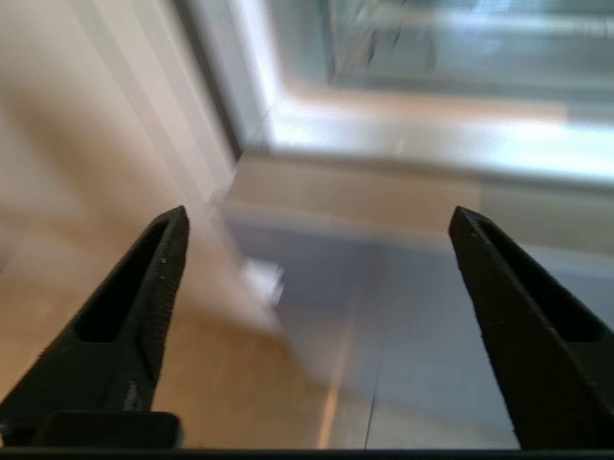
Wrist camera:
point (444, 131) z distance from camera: 280 mm
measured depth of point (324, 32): 266 mm
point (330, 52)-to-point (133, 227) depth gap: 277 mm
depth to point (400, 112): 280 mm
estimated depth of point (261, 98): 296 mm
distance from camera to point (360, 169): 319 mm
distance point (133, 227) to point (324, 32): 399 mm
